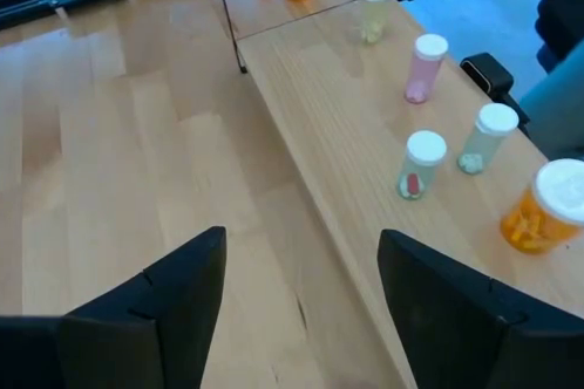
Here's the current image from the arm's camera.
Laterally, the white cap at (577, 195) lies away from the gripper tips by 7.0in right.
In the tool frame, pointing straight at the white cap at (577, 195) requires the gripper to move down.
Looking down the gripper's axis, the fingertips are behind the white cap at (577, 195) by 4.6in.
